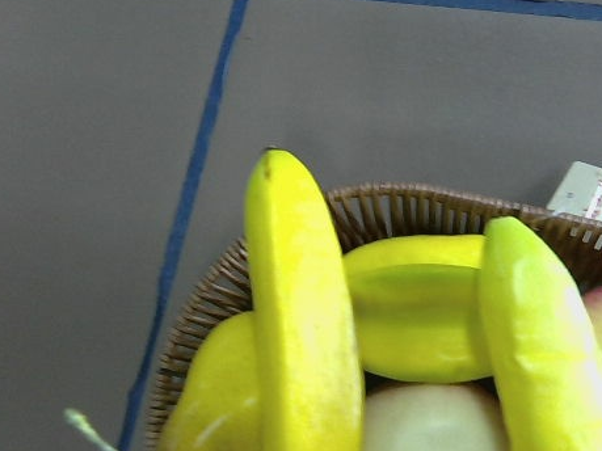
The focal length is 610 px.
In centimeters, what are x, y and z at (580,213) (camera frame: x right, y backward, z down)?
(14.0, -30.0, -0.6)

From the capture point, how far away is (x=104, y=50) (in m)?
0.394

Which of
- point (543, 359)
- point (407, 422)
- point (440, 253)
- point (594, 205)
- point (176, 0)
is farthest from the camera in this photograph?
point (176, 0)

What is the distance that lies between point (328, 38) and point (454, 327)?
19.4 cm

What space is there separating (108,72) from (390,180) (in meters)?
0.196

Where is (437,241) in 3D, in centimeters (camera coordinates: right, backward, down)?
(6.3, -28.0, 0.8)

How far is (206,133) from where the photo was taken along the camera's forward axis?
14.50 inches

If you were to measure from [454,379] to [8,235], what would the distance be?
0.946ft

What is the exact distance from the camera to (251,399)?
9.93 inches

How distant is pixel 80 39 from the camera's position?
399 millimetres

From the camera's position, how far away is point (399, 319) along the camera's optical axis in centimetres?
25.6

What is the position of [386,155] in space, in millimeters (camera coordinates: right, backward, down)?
(48, -341, -40)

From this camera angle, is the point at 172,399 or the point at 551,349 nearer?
the point at 551,349

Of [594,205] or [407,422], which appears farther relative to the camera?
[594,205]

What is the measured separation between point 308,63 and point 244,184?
0.270 ft

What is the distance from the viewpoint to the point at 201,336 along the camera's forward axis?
0.313 meters

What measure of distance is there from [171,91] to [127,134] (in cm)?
3.8

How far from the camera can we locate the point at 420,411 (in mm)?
245

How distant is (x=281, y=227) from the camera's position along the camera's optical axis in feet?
0.818

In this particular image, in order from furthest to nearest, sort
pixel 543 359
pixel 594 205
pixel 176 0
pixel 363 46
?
pixel 176 0 > pixel 363 46 > pixel 594 205 > pixel 543 359

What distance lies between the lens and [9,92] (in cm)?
40.5

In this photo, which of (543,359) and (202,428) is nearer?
(543,359)

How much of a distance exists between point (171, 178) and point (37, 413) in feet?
0.515
